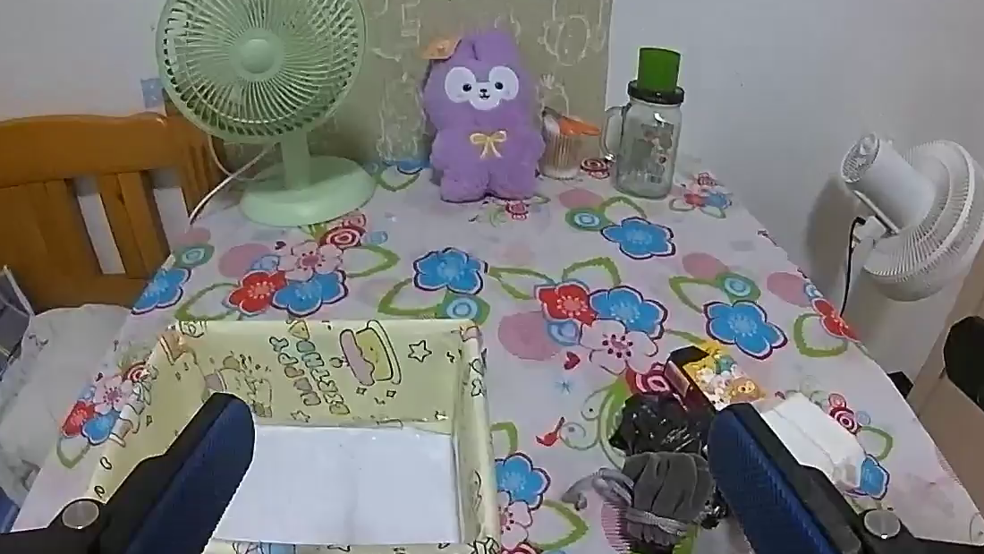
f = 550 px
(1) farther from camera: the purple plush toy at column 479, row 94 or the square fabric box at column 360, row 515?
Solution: The purple plush toy
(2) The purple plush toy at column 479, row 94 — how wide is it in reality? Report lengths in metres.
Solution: 0.122 metres
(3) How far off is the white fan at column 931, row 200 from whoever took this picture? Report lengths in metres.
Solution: 0.655 metres
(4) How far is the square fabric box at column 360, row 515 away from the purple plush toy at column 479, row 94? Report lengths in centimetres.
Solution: 49.8 centimetres
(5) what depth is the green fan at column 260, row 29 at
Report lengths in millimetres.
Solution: 464 millimetres
